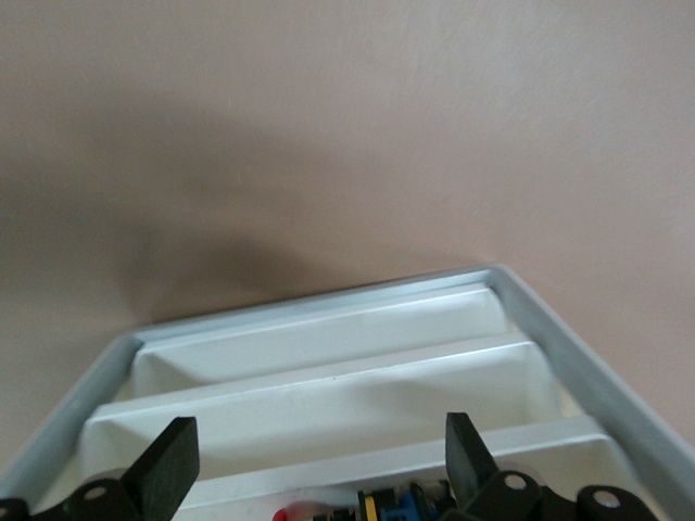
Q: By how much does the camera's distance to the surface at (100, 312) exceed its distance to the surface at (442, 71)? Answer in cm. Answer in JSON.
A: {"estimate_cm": 6.2}
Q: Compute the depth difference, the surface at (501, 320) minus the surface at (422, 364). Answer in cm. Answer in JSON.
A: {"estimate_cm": 4.4}
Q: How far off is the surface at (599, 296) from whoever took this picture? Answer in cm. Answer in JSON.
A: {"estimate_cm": 31.8}
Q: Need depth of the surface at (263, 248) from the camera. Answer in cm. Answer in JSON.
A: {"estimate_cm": 29.5}
